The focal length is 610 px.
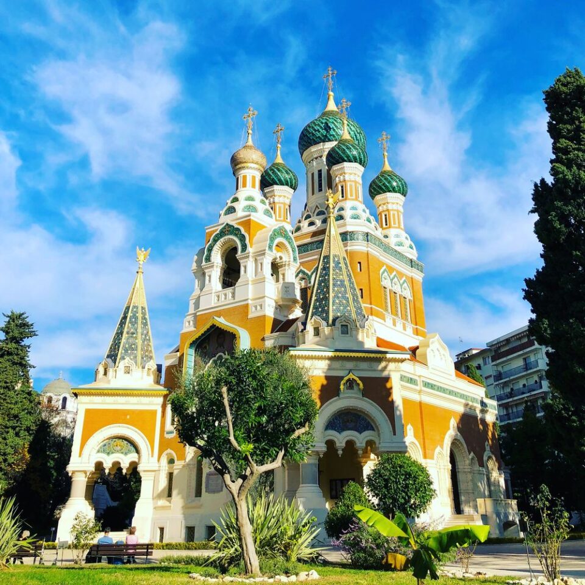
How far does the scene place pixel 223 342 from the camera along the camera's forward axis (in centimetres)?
1998

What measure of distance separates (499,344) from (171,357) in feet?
90.3

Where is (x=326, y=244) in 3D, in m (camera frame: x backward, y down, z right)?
(-19.88, -1.56, 1.10)

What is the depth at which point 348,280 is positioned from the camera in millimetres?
18969

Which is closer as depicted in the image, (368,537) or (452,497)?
(368,537)

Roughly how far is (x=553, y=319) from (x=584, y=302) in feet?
2.53

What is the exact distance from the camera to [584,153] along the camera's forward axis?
509 inches

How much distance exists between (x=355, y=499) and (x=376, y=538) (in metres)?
3.25

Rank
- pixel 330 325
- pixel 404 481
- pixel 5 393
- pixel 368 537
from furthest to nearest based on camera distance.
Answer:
1. pixel 5 393
2. pixel 330 325
3. pixel 404 481
4. pixel 368 537

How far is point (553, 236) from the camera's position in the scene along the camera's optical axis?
12.6 metres

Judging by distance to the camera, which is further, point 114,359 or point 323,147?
point 323,147

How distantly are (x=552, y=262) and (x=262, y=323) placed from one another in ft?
30.6

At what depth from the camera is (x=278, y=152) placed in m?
29.2

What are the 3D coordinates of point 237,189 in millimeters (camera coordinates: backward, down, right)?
(-23406, -3936, -2114)

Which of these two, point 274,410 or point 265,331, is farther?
point 265,331

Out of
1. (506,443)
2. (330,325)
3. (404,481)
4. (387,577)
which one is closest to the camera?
(387,577)

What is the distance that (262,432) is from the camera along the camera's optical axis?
36.1 feet

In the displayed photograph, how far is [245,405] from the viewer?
35.2 feet

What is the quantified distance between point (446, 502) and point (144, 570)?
11.3 metres

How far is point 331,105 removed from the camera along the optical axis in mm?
30344

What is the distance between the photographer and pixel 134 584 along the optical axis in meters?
7.89

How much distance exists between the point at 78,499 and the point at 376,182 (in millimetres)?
18533

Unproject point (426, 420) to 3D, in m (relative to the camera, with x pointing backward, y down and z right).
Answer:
(-18.78, 3.95, 4.11)
